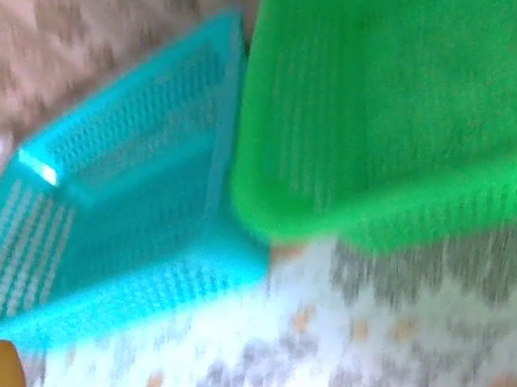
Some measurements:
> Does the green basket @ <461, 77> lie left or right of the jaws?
Right.
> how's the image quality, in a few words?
Blurry and grainy, bright at the bottom
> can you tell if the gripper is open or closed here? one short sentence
No, too little of the gripper is visible to tell whether it's open or closed.
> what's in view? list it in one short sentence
A green plastic basket, a turquoise plastic basket, a patterned surface under them, and part of an orange-yellow object at the lower left edge.
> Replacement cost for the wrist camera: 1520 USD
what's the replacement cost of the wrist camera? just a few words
1520 USD
